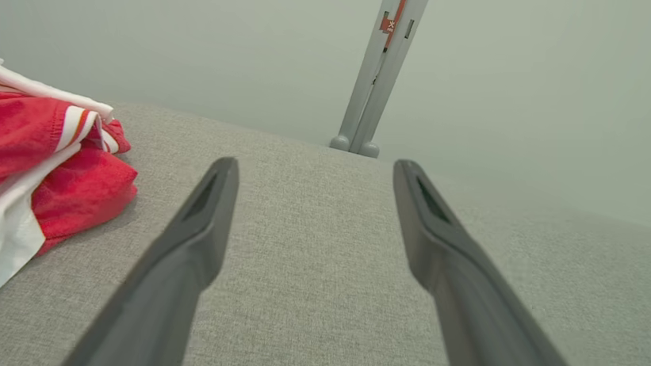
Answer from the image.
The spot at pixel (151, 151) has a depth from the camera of 35 cm.
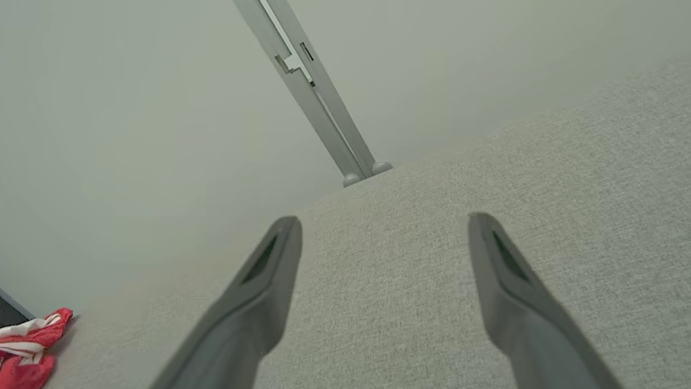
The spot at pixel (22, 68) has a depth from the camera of 79 cm.
